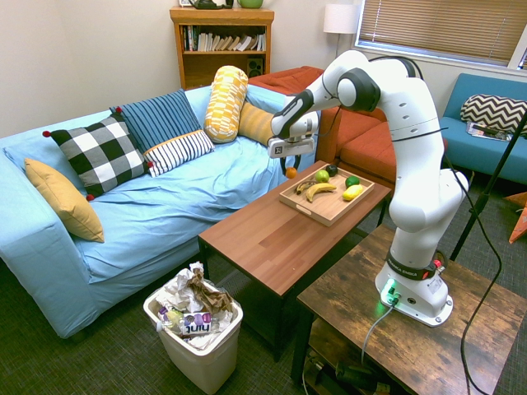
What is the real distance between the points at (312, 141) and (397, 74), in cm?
56.9
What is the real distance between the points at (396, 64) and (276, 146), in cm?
58.9
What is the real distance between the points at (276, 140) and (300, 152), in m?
0.121
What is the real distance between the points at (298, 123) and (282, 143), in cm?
17.5
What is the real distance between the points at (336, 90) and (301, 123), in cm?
23.4
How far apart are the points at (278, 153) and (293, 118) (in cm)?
27.7
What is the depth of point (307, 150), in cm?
136.7
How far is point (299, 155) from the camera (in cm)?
137.6
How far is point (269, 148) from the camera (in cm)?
132.4
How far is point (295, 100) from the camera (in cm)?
104.4
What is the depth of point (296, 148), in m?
1.344
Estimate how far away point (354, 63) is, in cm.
86.3
